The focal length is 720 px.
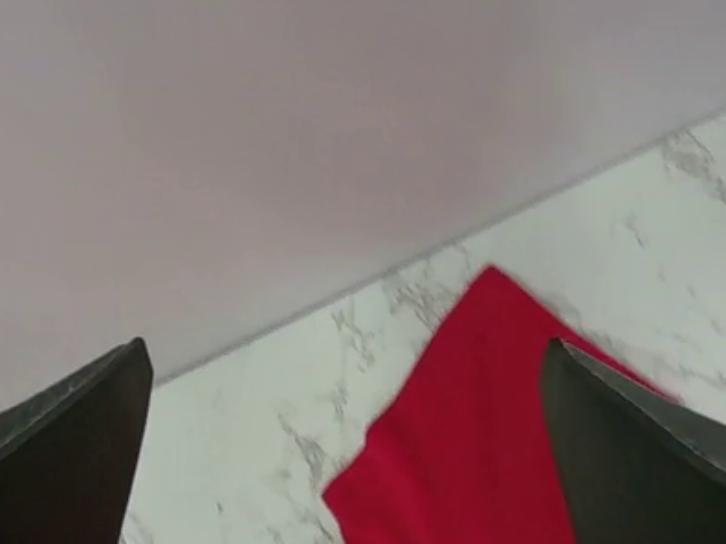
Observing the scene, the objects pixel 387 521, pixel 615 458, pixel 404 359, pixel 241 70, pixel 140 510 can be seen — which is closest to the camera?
pixel 615 458

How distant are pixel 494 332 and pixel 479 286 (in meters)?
0.028

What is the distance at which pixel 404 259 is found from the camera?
418mm

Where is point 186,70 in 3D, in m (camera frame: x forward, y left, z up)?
(0.242, 0.060, 0.069)

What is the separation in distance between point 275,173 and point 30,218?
10.3 centimetres

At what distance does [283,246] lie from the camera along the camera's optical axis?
1.208 ft

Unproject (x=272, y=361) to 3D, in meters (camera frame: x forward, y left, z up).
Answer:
(0.445, 0.056, -0.056)

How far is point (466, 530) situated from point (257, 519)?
128mm

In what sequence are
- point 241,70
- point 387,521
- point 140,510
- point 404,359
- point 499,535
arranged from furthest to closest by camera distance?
1. point 140,510
2. point 404,359
3. point 387,521
4. point 499,535
5. point 241,70

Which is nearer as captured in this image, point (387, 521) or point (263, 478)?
point (387, 521)

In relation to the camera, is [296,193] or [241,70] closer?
[241,70]

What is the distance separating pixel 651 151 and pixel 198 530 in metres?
0.339

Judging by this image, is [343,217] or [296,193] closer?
[296,193]

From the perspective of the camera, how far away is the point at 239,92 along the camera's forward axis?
0.260m

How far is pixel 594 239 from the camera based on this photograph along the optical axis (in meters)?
0.376

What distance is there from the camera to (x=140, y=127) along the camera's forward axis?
26.1 centimetres

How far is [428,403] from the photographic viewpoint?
38.8 cm

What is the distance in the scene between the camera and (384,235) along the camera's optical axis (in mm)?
386

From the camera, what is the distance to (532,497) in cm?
35.2

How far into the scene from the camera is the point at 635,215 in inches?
14.56

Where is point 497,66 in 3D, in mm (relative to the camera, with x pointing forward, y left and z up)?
(287, -54, 83)

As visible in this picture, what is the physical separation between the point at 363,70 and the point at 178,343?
239 mm

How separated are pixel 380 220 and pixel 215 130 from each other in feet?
0.394
